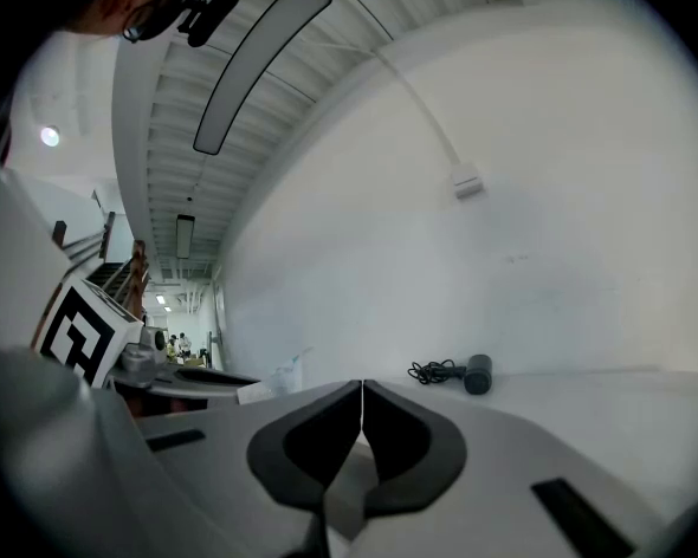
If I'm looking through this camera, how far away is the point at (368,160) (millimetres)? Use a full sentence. The camera sees the point at (368,160) at a depth of 712 mm.
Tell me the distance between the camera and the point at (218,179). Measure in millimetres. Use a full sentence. Looking through the camera, the point at (218,179) is about 1607 mm away.
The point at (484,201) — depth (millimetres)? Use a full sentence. From the lens, the point at (484,201) is about 422 mm away.
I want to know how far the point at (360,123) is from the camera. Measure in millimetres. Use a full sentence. The camera sees the point at (360,123) at a depth of 760 mm.
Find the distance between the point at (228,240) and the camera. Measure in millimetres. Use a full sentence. The point at (228,240) appears at a camera distance of 2331 mm.
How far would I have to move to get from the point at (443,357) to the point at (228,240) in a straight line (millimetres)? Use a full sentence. Measured in 3D, the distance from the point at (443,357) to the point at (228,240) is 2859 mm.
